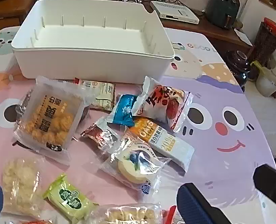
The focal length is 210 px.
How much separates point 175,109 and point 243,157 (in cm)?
19.1

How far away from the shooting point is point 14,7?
0.932 metres

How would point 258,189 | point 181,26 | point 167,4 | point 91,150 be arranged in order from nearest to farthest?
1. point 258,189
2. point 91,150
3. point 181,26
4. point 167,4

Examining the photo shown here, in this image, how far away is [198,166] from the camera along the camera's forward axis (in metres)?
0.351

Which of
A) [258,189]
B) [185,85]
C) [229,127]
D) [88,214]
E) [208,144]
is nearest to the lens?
[258,189]

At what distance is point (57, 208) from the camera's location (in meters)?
0.252

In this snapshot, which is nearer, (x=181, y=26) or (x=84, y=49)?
(x=84, y=49)

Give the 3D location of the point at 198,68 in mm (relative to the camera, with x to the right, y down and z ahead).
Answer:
(163, -115, 530)

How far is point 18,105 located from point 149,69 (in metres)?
0.250

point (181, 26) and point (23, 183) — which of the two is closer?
point (23, 183)

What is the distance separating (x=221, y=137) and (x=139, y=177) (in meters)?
0.214

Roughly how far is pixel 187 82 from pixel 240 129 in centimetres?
16.2

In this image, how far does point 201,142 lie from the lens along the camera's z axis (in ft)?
1.260

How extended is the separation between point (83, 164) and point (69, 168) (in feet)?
0.074

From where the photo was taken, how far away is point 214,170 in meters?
0.353

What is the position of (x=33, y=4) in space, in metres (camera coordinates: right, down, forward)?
(-0.622, -0.717, 1.081)

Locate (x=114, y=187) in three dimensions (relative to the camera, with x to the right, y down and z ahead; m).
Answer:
(-0.032, 0.112, 0.294)

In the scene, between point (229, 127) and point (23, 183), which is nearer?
point (23, 183)

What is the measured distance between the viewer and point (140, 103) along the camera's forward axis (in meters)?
0.354

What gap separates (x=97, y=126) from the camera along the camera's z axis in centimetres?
32.8

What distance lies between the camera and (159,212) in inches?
10.42

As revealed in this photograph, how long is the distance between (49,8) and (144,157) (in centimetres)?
46.0

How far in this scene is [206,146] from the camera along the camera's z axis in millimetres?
382
